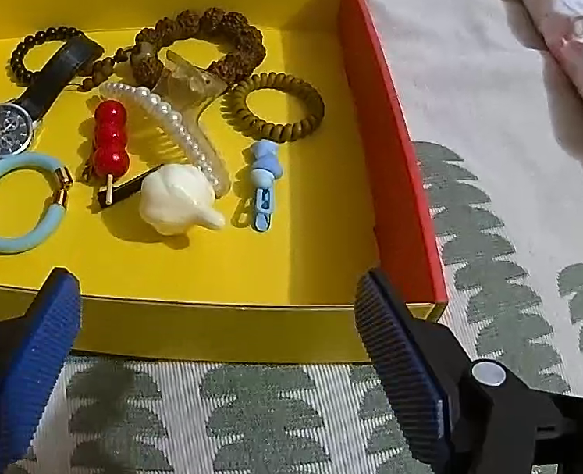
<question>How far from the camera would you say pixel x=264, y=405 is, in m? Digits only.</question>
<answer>0.201</answer>
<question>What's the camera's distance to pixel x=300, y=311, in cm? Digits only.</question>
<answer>16.4</answer>
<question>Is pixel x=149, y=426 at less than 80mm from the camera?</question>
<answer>no</answer>
